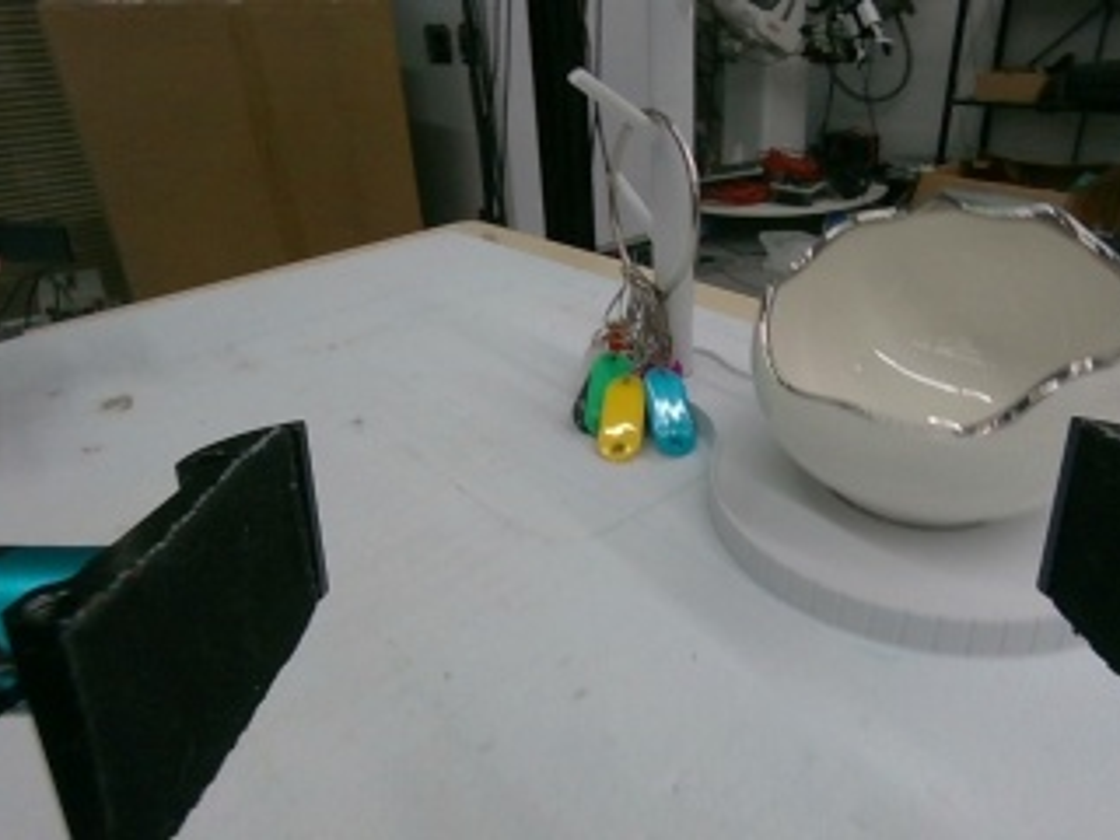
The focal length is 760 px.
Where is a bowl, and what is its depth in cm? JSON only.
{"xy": [957, 330], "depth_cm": 32.2}
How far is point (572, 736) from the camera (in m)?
0.226
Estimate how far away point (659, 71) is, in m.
0.334
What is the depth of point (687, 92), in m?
0.337
